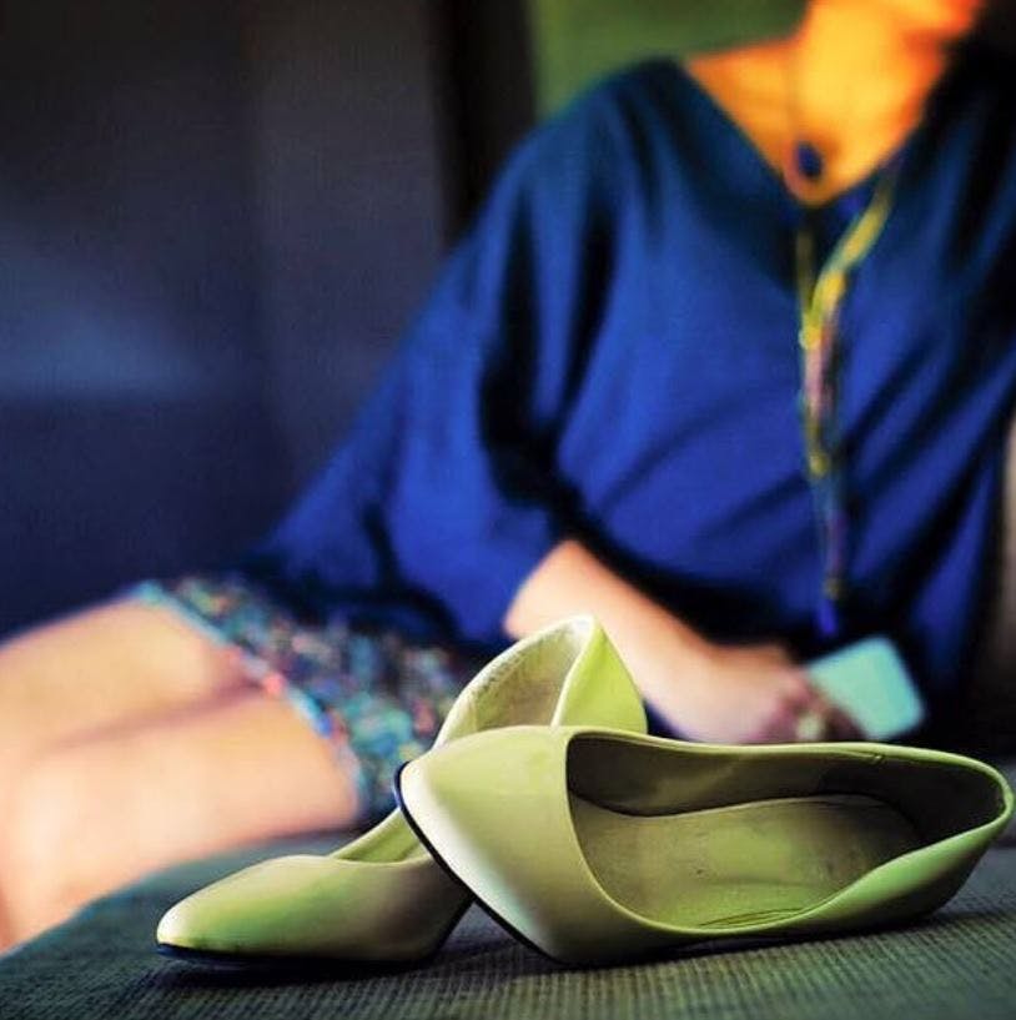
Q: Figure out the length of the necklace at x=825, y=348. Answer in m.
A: Around 0.42 meters.
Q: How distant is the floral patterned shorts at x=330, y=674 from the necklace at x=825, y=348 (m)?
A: Around 0.43 meters.
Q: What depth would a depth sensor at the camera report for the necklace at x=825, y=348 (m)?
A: Around 1.68 meters.
